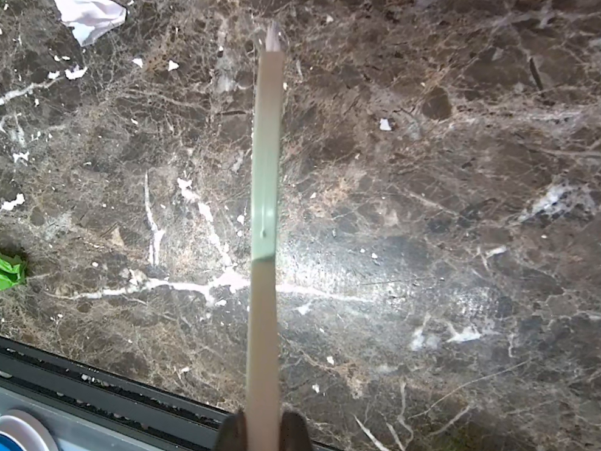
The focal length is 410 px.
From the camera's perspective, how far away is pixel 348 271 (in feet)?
0.929

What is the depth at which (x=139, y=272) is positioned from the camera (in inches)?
12.94

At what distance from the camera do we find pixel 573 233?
0.804 ft

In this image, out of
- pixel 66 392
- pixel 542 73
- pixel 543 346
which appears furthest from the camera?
pixel 66 392

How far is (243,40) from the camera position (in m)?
0.258

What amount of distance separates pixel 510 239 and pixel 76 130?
315 millimetres

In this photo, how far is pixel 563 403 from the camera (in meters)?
0.273

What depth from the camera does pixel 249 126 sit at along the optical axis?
273 millimetres

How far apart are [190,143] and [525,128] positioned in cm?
20.7

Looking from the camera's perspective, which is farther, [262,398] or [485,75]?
[485,75]

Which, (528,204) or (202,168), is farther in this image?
(202,168)

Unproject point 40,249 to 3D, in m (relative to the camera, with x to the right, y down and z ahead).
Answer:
(-0.237, 0.021, 0.350)

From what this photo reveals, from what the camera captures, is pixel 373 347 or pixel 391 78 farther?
pixel 373 347

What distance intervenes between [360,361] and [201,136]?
0.186 metres

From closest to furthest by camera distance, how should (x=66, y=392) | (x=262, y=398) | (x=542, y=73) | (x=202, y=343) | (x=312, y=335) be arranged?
(x=262, y=398)
(x=542, y=73)
(x=312, y=335)
(x=202, y=343)
(x=66, y=392)

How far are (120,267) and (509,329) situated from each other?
0.286 meters

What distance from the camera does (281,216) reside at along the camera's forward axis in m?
0.284

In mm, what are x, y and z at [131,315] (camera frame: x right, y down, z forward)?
(-146, 72, 342)

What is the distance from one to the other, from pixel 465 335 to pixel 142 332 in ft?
0.818

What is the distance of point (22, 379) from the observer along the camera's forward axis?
1.314 feet

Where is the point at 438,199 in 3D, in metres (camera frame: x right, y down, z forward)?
(0.082, -0.015, 0.257)

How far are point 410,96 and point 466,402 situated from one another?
0.619ft

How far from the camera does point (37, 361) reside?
0.392 metres
